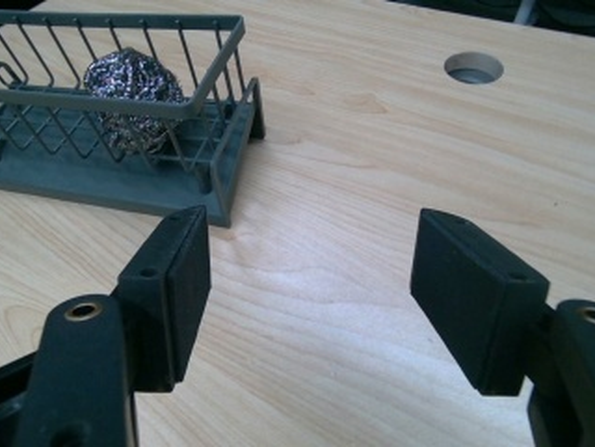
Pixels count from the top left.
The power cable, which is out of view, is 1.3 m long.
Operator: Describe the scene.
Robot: Two dark gripper fingers are open above a light wood-grain surface. At the upper left is a dark grey wire rack holding a shiny tangled metal ball. A round hole is visible in the surface at the upper right.
Operator: Please compare point [281, 228] and point [229, 326] and say which is nearer to the camera.
Robot: point [229, 326]
Operator: Point [374, 90] or point [80, 198], which one's closer?
Robot: point [80, 198]
Operator: Let me know the depth of point [594, 94]. Answer in centimeters. Leave out the unit.
Robot: 33.6
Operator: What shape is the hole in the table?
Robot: Round
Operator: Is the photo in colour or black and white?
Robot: Colour
Operator: Nearer to camera: the basket located at [99, 187], or the steel wool located at [131, 77]?
Robot: steel wool
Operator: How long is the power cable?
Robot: The power cable is 1.3 m long.
